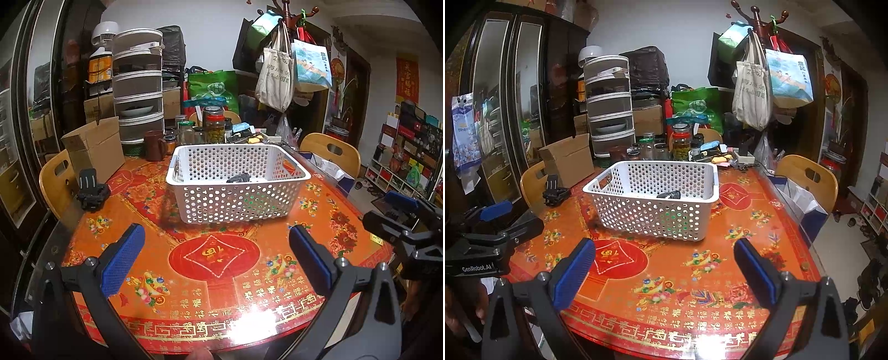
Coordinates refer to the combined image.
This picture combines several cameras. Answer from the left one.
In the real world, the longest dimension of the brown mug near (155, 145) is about 12.8 cm.
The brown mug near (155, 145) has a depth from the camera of 64.1 cm.
